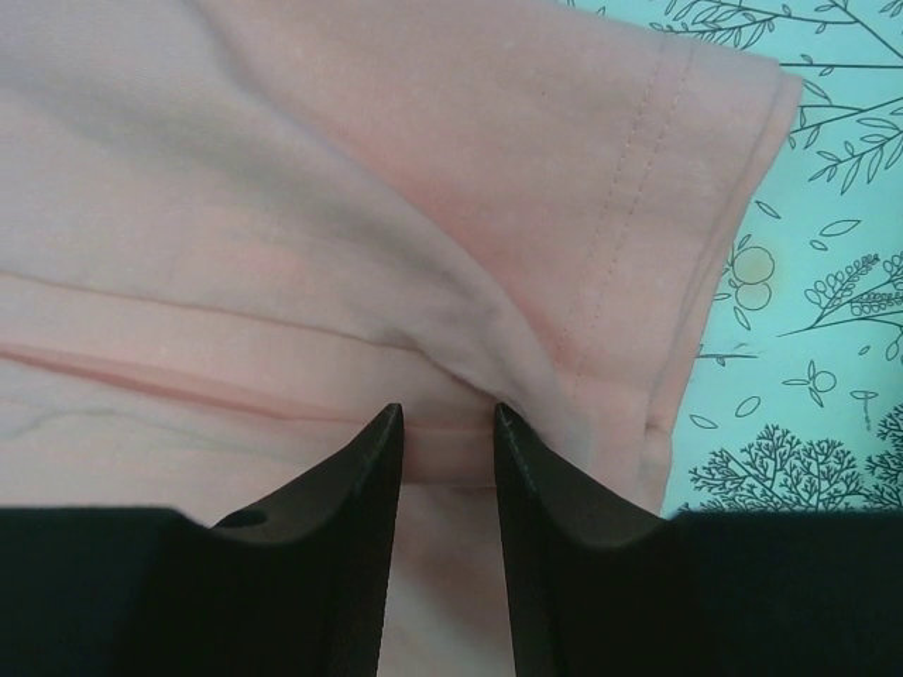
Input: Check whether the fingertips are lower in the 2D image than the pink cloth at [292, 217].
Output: yes
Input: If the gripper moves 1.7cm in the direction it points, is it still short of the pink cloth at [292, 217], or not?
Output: yes
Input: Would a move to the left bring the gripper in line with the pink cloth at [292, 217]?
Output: yes
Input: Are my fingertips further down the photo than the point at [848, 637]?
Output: no
